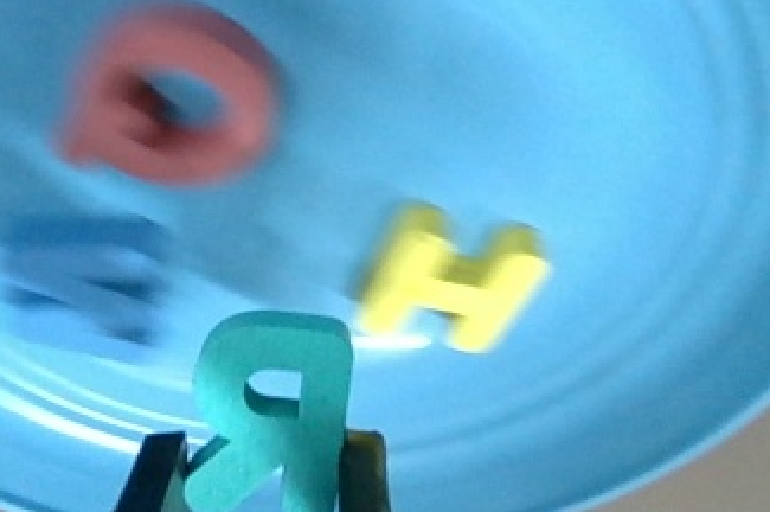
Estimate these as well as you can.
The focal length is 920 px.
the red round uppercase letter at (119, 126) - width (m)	0.030
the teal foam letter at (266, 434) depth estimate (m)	0.143
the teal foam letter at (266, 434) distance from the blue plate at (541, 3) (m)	0.079
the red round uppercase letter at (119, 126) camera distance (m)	0.148
